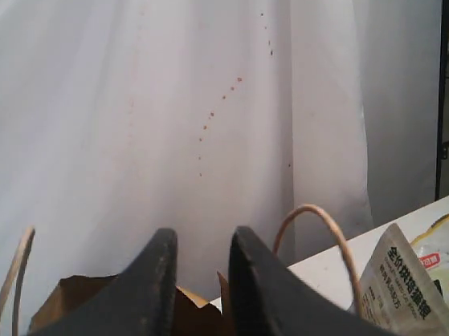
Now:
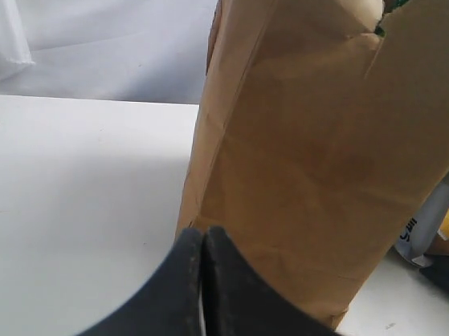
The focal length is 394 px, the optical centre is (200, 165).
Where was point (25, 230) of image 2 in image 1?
out of view
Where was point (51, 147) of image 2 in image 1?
out of view
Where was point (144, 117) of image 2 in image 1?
out of view
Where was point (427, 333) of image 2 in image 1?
out of view
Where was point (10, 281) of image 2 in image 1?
out of view
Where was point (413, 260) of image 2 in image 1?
out of view
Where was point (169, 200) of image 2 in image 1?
out of view
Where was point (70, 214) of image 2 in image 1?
out of view
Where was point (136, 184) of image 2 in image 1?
out of view
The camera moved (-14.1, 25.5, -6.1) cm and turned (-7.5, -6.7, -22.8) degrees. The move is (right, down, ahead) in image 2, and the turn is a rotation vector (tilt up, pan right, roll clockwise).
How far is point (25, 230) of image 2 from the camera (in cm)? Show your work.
Same point in image 1: out of view, so can't triangulate
Depth by eye ~ 38.7 cm
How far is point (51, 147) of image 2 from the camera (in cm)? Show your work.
Same point in image 1: out of view, so can't triangulate
Depth by eye ~ 52.0 cm
